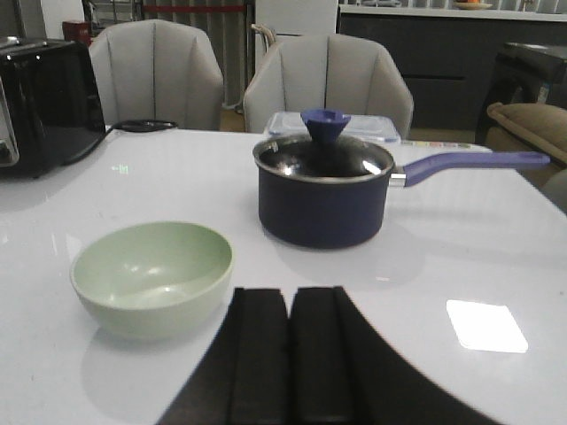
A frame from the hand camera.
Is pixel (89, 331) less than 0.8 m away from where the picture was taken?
Yep
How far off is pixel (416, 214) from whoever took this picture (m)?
0.610 m or so.
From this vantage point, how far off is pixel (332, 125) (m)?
It's about 0.506 m away.
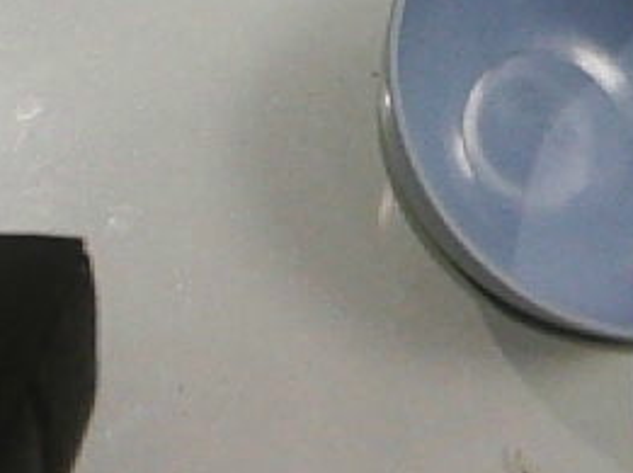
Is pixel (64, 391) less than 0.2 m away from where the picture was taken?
Yep
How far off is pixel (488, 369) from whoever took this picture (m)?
0.363 m or so.
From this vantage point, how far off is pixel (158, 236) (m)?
It's about 0.379 m away.
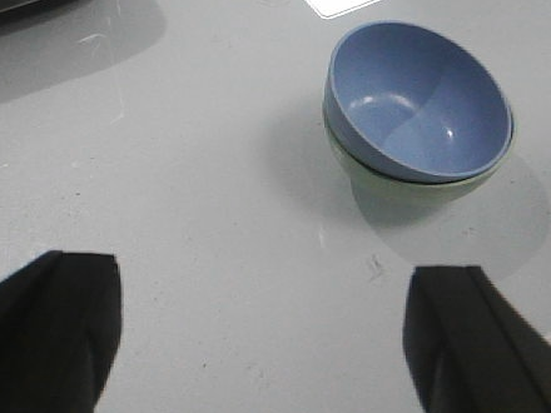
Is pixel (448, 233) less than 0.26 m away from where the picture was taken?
Nope
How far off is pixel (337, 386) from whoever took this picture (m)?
0.381 m or so.
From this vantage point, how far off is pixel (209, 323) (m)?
It's about 0.404 m away.
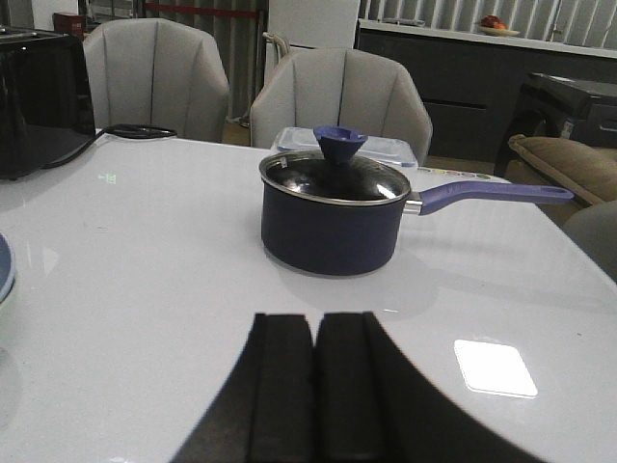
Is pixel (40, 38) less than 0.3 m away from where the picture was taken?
Nope
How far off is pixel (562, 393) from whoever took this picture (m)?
0.392 m or so.
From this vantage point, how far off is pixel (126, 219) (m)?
It's about 0.584 m away.
